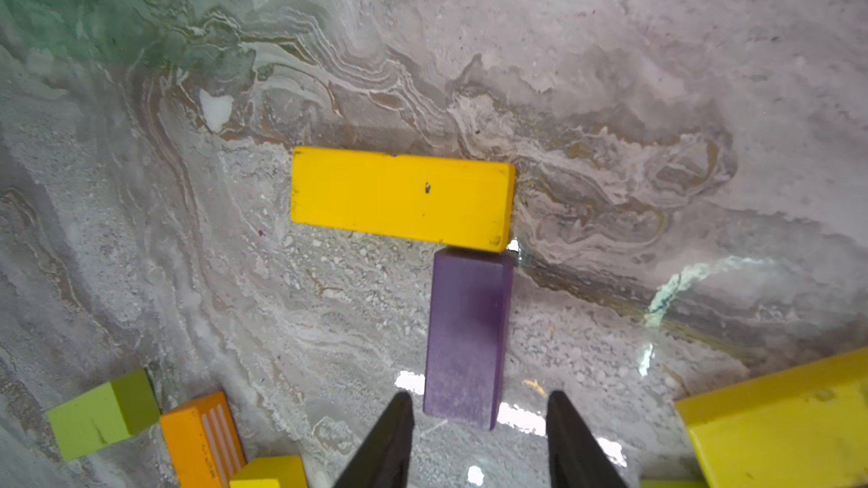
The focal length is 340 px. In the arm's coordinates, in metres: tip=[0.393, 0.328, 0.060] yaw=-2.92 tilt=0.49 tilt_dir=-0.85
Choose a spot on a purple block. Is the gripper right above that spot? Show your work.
Purple block: at (470, 275)
Where the gripper would land: (497, 366)
Gap right in the image ~ -0.010 m
Gap up in the image ~ 0.031 m
Image right, in the arm's axes = (cos(yaw), sin(yaw)) = (cos(-2.92), sin(-2.92)) = (-0.976, -0.220)
Image up, in the arm's axes = (-sin(yaw), cos(yaw)) = (0.220, -0.976)
Move = gap right * image right + gap up * image up = -0.010 * (-0.976, -0.220) + 0.031 * (0.220, -0.976) = (0.017, -0.028) m
Target = tip + move = (0.393, 0.328) + (0.017, -0.028) = (0.410, 0.300) m
Length of the move = sqrt(0.017**2 + (-0.028)**2) = 0.033 m
Lined up (within 0.02 m)? 0.033 >= 0.02, so no
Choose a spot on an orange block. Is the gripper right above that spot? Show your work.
Orange block: at (199, 431)
Where the gripper would land: (497, 366)
Gap right in the image ~ -0.147 m
Gap up in the image ~ -0.048 m
Image right, in the arm's axes = (cos(yaw), sin(yaw)) = (cos(-2.92), sin(-2.92)) = (-0.976, -0.220)
Image up, in the arm's axes = (-sin(yaw), cos(yaw)) = (0.220, -0.976)
Move = gap right * image right + gap up * image up = -0.147 * (-0.976, -0.220) + (-0.048) * (0.220, -0.976) = (0.133, 0.079) m
Target = tip + move = (0.393, 0.328) + (0.133, 0.079) = (0.526, 0.407) m
Length of the move = sqrt(0.133**2 + 0.079**2) = 0.155 m
Lined up (within 0.02 m)? 0.155 >= 0.02, so no
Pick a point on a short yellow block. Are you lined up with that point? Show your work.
Short yellow block: at (268, 486)
Where the gripper would land: (497, 366)
Gap right in the image ~ -0.107 m
Gap up in the image ~ -0.067 m
Image right, in the arm's axes = (cos(yaw), sin(yaw)) = (cos(-2.92), sin(-2.92)) = (-0.976, -0.220)
Image up, in the arm's axes = (-sin(yaw), cos(yaw)) = (0.220, -0.976)
Move = gap right * image right + gap up * image up = -0.107 * (-0.976, -0.220) + (-0.067) * (0.220, -0.976) = (0.090, 0.089) m
Target = tip + move = (0.393, 0.328) + (0.090, 0.089) = (0.483, 0.417) m
Length of the move = sqrt(0.090**2 + 0.089**2) = 0.127 m
Lined up (within 0.02 m)? 0.127 >= 0.02, so no
